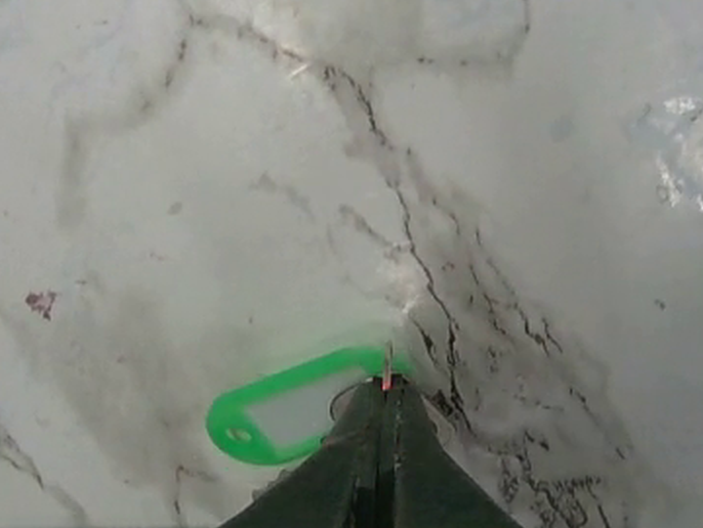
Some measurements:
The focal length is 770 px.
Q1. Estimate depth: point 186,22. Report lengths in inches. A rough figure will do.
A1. Roughly 6 in from the viewpoint.

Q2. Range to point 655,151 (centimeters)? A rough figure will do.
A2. Roughly 14 cm.

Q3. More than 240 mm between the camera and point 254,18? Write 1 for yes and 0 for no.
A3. 0

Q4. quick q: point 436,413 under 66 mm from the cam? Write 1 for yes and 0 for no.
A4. 0

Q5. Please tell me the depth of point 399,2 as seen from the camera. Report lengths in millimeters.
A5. 146 mm, roughly.

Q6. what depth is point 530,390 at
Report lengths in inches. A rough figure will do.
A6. 6 in or so.

